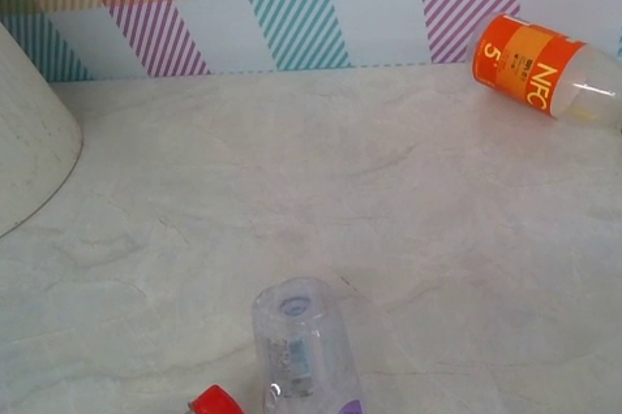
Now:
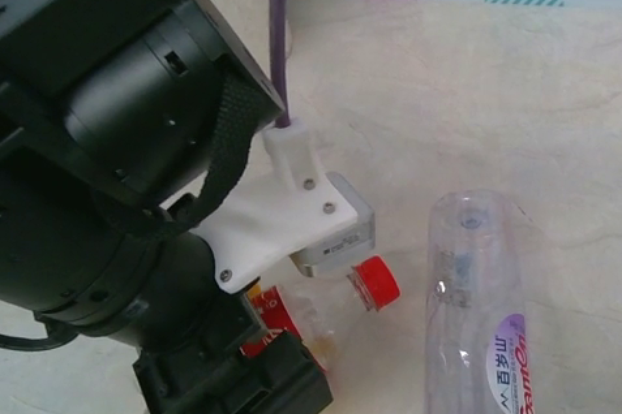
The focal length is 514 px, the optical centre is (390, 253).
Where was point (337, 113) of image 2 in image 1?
[144, 210]
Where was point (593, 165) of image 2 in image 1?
[402, 222]
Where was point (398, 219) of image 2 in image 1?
[227, 315]
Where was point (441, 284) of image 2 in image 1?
[275, 386]
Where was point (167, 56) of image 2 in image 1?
moved
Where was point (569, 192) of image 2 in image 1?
[385, 253]
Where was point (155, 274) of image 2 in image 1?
moved
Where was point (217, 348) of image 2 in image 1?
moved
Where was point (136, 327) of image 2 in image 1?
moved
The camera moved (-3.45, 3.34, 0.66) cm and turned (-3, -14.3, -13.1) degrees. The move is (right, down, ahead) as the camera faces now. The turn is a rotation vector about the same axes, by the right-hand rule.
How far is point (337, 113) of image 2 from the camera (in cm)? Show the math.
In image 1: (144, 210)
Lens distortion: small
Corrected for the turn = (144, 210) rotated by (3, 14.3, 13.1) degrees = (303, 150)
Shift in y = 150 - 113 = 37 px
Pixels from centre = 150 - 253 = -103 px
Depth = (focal length · move down - pixels from centre · move ahead) / shift = (514 · 3.34 - (-103) · 0.66) / 37 = (1716.76 - (-67.98)) / 37 = 1784.74 / 37 = 48.2 cm
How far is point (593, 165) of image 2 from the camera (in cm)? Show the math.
In image 1: (402, 222)
Lens distortion: small
Corrected for the turn = (402, 222) rotated by (3, 14.3, 13.1) degrees = (543, 212)
Shift in x = 543 - 593 = -50 px
Pixels from centre = 543 - 390 = 153 px
Depth = (focal length · move right - pixels from centre · move ahead) / shift = (514 · (-3.45) - 153 · 0.66) / (-50) = (-1773.3 - 100.98) / (-50) = -1874.28 / (-50) = 37.5 cm
